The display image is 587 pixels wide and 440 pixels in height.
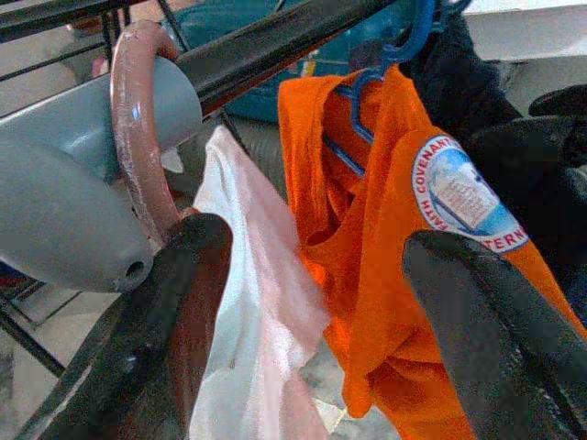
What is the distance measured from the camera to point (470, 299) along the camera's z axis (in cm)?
7.2

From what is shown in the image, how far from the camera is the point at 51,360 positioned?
1.895ft

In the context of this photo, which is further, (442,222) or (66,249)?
(442,222)

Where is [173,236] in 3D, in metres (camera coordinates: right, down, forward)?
(-0.026, 0.003, 0.079)

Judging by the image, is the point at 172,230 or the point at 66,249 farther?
the point at 172,230

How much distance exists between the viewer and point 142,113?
0.239 ft

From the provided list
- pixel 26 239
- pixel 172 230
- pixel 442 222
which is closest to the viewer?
pixel 26 239

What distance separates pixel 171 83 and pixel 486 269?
82mm

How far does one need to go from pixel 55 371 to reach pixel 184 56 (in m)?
0.653

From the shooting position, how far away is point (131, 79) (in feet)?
0.253

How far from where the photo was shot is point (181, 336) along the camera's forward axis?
6.4 centimetres

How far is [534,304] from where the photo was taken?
6.4 centimetres

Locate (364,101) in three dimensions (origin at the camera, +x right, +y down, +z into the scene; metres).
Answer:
(0.050, -0.090, 0.283)

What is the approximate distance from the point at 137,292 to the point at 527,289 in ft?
0.228

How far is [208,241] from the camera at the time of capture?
8.3 centimetres

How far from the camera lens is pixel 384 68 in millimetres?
248

